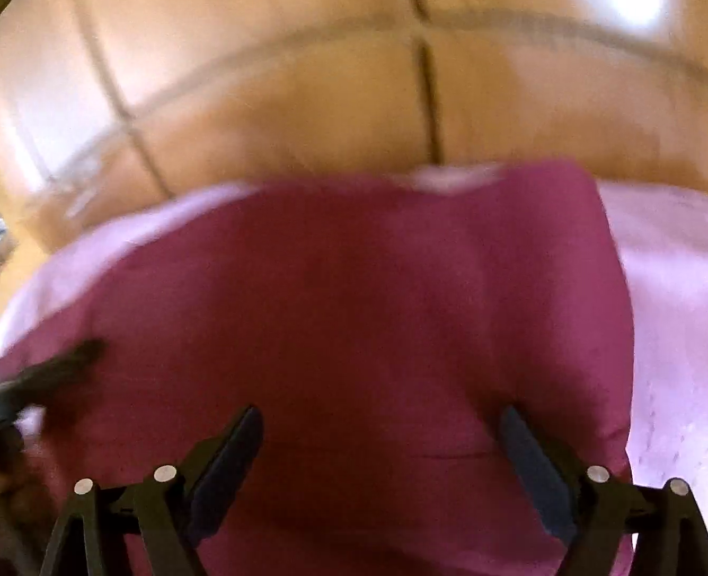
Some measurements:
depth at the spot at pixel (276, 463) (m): 0.119
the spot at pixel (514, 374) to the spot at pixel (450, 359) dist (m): 0.028
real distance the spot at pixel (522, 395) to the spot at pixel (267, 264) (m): 0.150
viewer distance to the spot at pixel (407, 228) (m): 0.177
